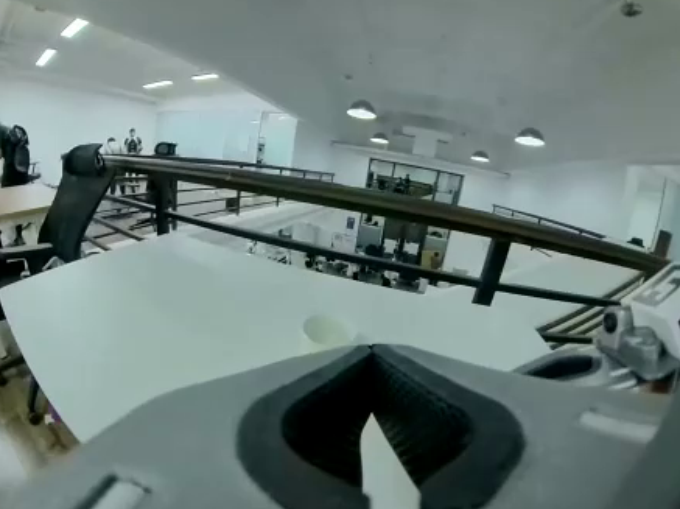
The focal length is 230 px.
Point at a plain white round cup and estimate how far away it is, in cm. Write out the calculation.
Position in the image: (325, 333)
Edge pixels: (302, 333), (355, 333)
Apparent size = 355 - 302 = 53 px
Actual size ≈ 8.1 cm
Distance from the camera = focal length × actual size / apparent size = 230 × 8.1 / 53 = 35.2 cm
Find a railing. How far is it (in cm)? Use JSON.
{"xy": [162, 173], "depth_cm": 82.1}
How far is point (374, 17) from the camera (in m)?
2.830
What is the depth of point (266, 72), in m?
3.151
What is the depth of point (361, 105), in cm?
399.0
